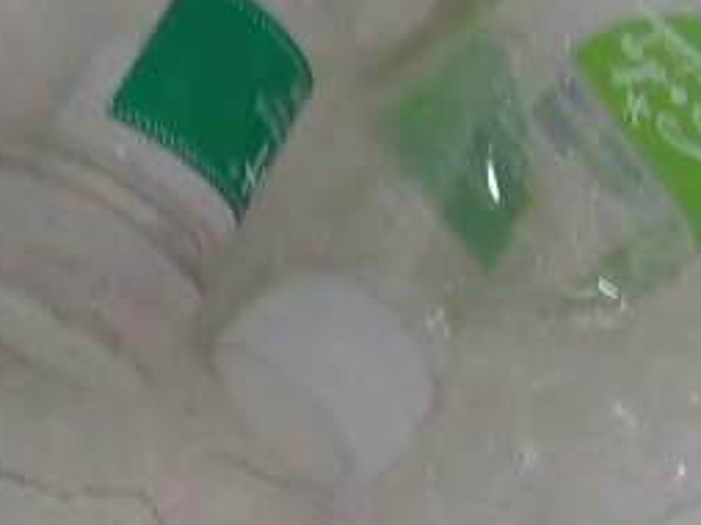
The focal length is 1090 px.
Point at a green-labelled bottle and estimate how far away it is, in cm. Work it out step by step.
Location: (649, 62)
Opposite edges: (461, 33), (675, 274)
Apparent size = sqrt((675 - 461)^2 + (274 - 33)^2) = 322 px
Real size ≈ 5.2 cm
Distance from the camera = focal length * real size / apparent size = 1090 * 5.2 / 322 = 17.6 cm
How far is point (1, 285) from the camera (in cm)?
14.3
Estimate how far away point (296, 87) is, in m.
0.166
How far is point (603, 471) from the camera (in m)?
0.166
